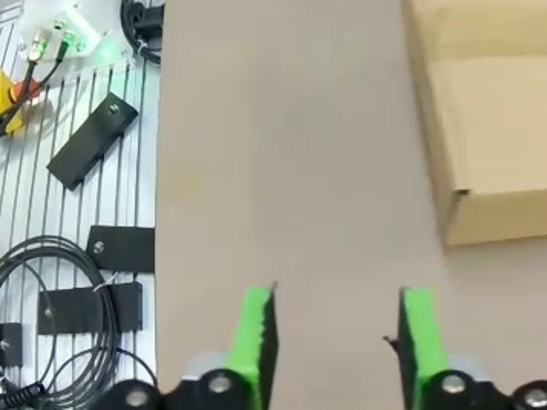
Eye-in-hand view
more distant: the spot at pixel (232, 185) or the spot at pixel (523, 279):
the spot at pixel (232, 185)
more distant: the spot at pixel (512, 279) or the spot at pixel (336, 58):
the spot at pixel (336, 58)
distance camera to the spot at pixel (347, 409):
17 inches
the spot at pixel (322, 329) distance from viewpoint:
18 inches
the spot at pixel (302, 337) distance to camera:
18 inches
